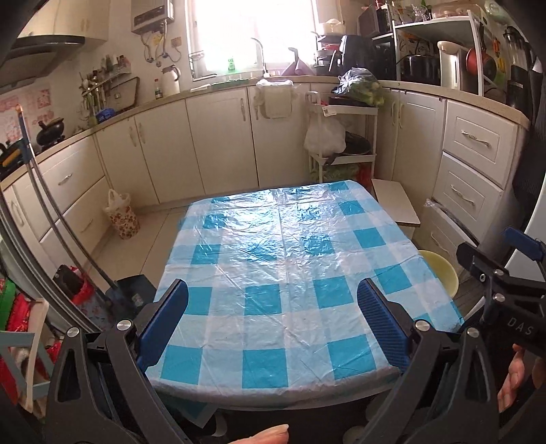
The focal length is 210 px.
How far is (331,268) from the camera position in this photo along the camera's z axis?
34.8 cm

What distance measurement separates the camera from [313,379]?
0.642 ft

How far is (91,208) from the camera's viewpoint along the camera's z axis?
3.251 ft

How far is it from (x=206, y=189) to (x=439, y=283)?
1.354 m

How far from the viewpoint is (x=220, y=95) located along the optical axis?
1022 mm

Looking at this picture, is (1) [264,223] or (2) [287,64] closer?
(1) [264,223]

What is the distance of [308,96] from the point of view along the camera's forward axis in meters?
0.985

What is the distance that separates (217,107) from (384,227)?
1088 mm

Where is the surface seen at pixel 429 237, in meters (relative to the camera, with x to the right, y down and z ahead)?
(0.690, 0.070, 0.730)

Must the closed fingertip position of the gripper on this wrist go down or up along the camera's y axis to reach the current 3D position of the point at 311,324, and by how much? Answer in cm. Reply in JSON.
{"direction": "down", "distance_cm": 10.8}

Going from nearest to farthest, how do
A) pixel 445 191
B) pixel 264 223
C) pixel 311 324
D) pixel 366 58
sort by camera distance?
pixel 311 324, pixel 264 223, pixel 445 191, pixel 366 58

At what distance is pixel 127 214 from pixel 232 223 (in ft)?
3.511

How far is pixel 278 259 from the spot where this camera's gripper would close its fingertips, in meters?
0.252

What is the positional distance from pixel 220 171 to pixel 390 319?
1335 mm

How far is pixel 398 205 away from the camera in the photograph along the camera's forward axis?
0.779 meters

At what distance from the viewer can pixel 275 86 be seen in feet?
2.966

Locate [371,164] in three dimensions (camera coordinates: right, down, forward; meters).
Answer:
(0.589, -0.342, 1.117)

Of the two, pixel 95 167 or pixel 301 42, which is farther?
pixel 301 42

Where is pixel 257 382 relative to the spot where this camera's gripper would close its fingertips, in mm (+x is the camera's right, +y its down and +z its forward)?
(-16, 157, 68)

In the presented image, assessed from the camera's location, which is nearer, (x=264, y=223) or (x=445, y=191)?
(x=264, y=223)

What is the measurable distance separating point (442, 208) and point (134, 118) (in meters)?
1.712

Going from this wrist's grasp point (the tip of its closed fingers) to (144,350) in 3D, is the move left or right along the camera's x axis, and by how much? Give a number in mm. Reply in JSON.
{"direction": "left", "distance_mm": 49}

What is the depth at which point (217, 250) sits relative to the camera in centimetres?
40.8

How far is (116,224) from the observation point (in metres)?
1.113

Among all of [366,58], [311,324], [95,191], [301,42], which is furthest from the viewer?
[301,42]

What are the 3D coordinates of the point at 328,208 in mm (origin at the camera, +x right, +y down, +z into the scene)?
(137, -33, 498)

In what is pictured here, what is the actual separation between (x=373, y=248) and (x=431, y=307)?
0.544ft
